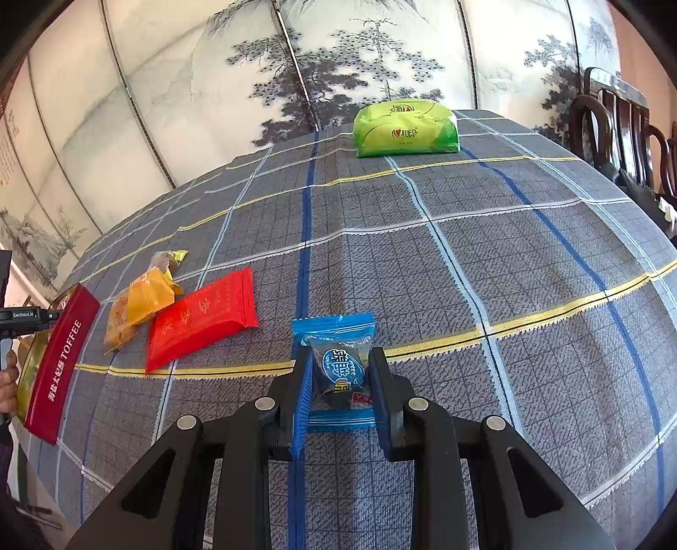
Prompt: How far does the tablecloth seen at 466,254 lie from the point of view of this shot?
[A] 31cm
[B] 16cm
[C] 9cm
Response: B

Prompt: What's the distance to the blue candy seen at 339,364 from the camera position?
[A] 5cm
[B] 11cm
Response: B

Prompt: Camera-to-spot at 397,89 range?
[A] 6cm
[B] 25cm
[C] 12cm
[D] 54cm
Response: D

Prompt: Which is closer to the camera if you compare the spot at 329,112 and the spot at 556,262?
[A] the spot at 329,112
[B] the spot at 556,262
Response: B

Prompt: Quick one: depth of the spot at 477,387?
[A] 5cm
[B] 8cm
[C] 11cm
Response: C

